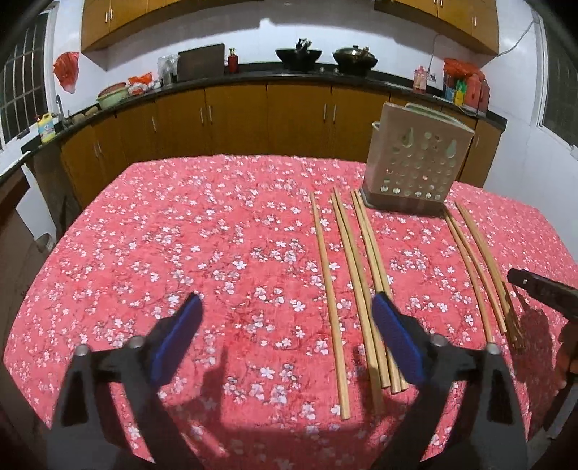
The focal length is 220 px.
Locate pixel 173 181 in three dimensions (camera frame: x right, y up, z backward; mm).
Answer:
(-197, 93, -339)

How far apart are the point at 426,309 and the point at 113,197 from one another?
1.613 feet

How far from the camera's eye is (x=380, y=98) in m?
1.106

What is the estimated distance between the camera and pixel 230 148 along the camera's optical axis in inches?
53.90

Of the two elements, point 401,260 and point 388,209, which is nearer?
point 401,260

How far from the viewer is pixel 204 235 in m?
0.246

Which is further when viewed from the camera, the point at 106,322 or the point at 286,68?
the point at 286,68

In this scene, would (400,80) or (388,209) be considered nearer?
(388,209)

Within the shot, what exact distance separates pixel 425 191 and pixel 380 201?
0.070 m

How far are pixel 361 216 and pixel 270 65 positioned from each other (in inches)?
69.52

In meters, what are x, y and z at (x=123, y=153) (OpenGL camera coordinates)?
(-1.282, 0.643, -1.285)

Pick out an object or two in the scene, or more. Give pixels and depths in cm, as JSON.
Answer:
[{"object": "perforated plastic holder", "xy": [417, 162], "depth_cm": 23.9}]

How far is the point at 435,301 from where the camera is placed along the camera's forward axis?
18.2 centimetres

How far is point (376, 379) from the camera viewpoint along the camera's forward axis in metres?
0.133

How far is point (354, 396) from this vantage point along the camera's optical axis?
126 mm

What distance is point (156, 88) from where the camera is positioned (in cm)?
136.6

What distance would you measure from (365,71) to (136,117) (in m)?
1.663

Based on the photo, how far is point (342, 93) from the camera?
1.111m
